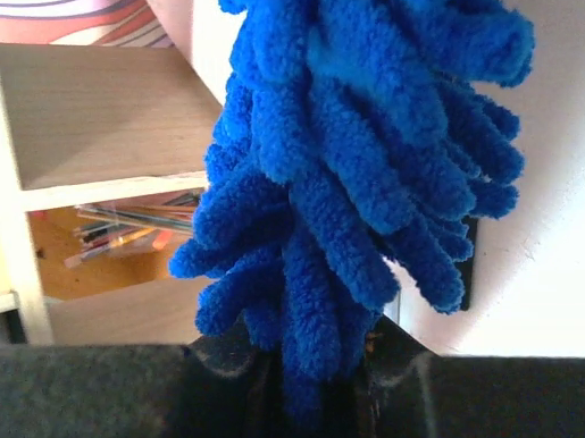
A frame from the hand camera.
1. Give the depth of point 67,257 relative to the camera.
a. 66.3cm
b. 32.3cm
a. 66.3cm
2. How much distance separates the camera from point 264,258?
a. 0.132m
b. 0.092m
b. 0.092m
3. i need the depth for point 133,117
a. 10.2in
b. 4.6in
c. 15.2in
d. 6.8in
a. 10.2in
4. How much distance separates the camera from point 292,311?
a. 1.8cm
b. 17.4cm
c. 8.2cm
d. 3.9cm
c. 8.2cm
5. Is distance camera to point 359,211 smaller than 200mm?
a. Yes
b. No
a. Yes
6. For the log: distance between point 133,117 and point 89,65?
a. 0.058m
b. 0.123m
a. 0.058m
